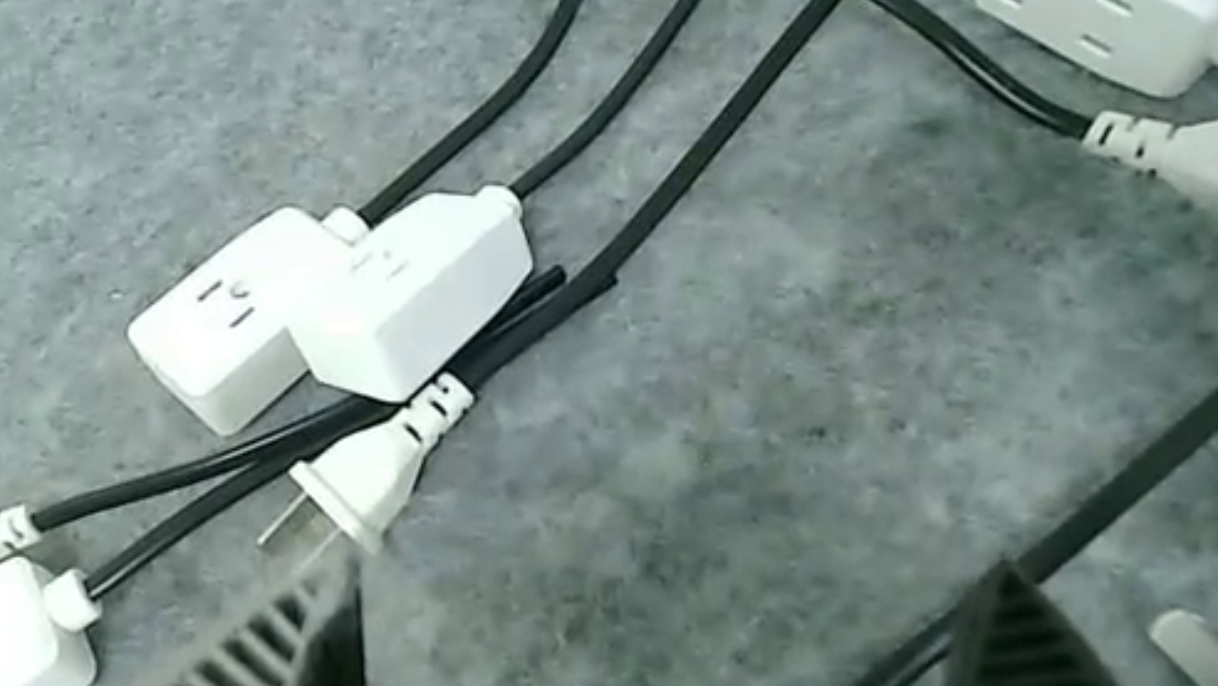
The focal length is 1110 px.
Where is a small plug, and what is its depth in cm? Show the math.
Pixel: (360, 484)
Edge pixels: (331, 448), (409, 497)
Apparent size = sqrt((409 - 331)^2 + (497 - 448)^2) = 92 px
Real size ≈ 1.8 cm
Distance = focal length * real size / apparent size = 1110 * 1.8 / 92 = 21.7 cm
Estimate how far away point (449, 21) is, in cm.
29.3
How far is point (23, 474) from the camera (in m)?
0.26
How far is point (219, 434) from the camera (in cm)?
24.7
